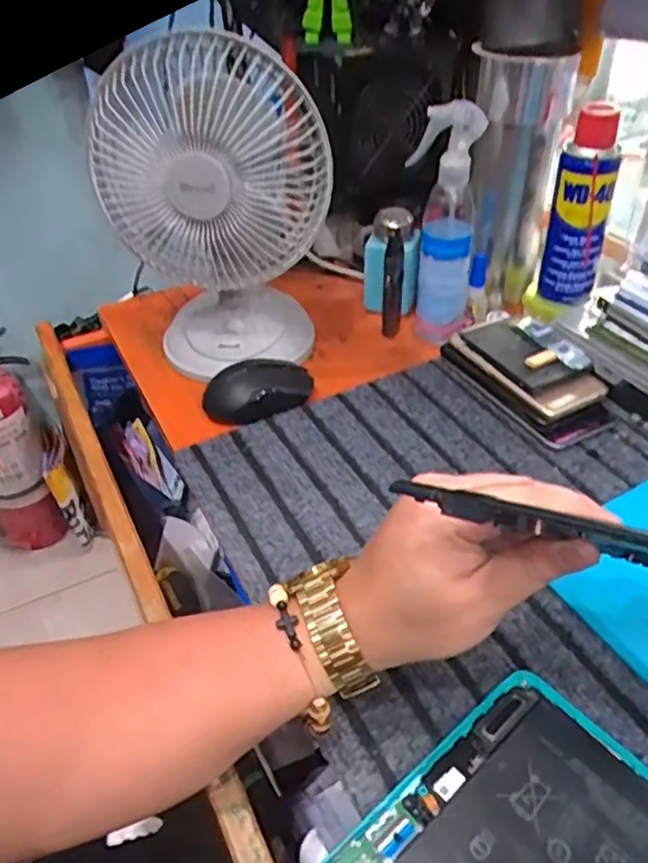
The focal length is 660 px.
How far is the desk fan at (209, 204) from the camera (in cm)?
61.4
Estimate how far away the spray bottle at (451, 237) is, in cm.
62.0
